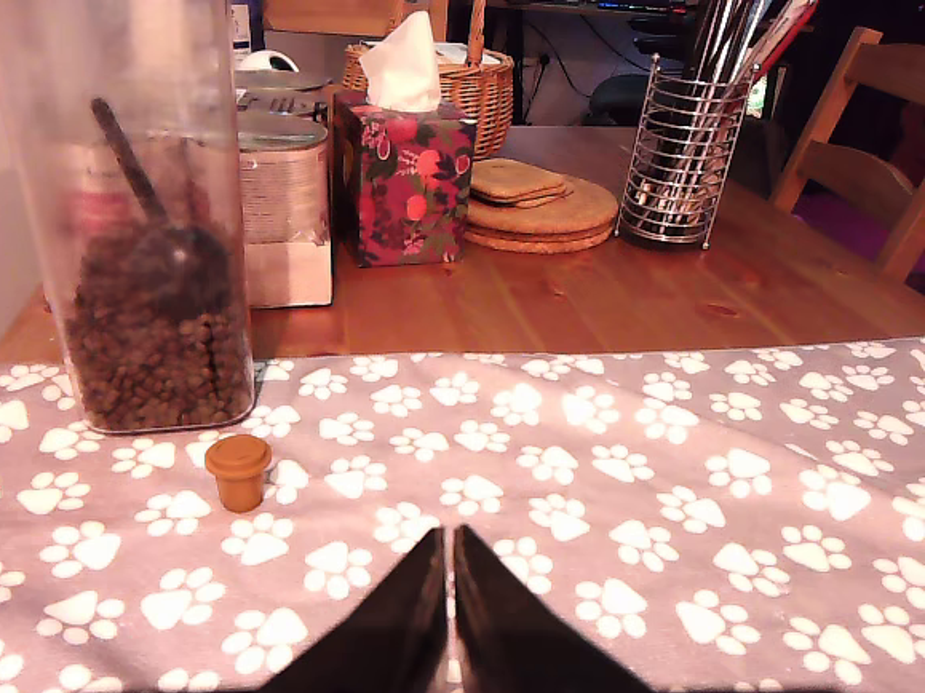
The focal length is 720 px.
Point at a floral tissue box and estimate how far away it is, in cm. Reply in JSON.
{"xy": [401, 163], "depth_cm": 57.6}
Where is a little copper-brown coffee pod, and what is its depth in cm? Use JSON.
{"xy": [238, 459], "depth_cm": 33.9}
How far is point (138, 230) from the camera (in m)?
0.341
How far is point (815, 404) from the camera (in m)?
0.460
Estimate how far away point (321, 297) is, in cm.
54.4
